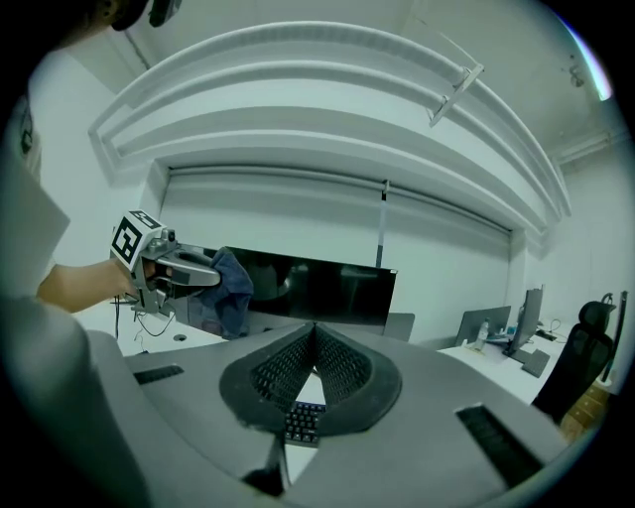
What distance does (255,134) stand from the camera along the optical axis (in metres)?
0.734

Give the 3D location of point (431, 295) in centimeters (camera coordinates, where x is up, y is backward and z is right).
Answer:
(-32.4, -92.3, 84.7)

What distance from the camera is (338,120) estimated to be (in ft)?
2.289

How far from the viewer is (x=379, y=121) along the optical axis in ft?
2.133

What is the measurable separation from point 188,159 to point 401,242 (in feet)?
5.472

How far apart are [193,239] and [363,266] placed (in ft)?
3.734

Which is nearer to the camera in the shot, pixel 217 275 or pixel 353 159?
pixel 217 275

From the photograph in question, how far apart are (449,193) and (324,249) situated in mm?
1011

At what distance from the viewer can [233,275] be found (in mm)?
216

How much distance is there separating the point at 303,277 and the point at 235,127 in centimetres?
106.1

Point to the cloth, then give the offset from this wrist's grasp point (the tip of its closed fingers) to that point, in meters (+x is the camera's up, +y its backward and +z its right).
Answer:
[228,289], offset (-0.007, -0.107, -0.131)

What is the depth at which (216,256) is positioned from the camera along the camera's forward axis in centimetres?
21.8

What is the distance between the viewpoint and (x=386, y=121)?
25.21 inches

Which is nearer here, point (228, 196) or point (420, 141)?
point (420, 141)

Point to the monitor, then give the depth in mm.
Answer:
(322, 287), 490 mm

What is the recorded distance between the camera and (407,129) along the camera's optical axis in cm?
64.7

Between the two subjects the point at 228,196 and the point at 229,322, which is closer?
the point at 229,322

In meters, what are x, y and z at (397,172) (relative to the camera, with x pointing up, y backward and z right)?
(0.488, -0.793, 0.499)

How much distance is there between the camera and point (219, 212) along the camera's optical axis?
925 millimetres
